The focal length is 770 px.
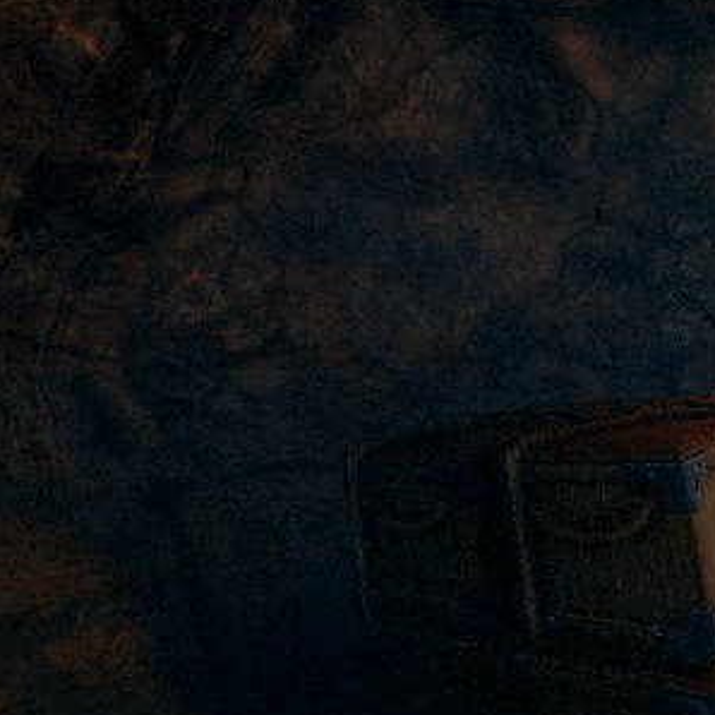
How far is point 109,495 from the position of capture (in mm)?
5971

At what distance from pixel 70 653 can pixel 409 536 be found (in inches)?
67.8

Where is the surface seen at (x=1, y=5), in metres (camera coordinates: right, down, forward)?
(-1.95, -1.95, 4.10)

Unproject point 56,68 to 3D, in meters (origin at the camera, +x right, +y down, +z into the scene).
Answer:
(-1.81, -1.76, 4.54)

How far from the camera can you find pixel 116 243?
5.42 metres

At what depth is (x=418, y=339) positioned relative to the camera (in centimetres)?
732

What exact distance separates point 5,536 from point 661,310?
22.4 feet

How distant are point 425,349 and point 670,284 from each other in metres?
3.18

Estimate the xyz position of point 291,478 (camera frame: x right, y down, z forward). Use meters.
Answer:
(-0.56, 1.00, 7.26)

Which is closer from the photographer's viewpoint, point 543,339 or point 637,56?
point 637,56

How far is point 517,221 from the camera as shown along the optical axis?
791 cm

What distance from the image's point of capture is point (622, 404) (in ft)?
17.1

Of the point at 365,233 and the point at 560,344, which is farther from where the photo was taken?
the point at 560,344

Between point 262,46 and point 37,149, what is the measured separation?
183 cm

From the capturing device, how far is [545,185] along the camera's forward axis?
7847mm

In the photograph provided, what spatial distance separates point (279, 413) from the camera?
7.09 meters

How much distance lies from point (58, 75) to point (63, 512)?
2847 mm

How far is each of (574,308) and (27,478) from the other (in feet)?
18.8

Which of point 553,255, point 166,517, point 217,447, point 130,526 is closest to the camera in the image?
point 130,526

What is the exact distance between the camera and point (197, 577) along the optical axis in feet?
20.0

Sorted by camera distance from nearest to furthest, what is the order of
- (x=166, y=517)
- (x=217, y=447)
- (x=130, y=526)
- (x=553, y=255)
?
(x=130, y=526) < (x=166, y=517) < (x=217, y=447) < (x=553, y=255)

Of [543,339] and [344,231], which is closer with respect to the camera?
[344,231]

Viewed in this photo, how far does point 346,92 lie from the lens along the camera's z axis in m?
6.40
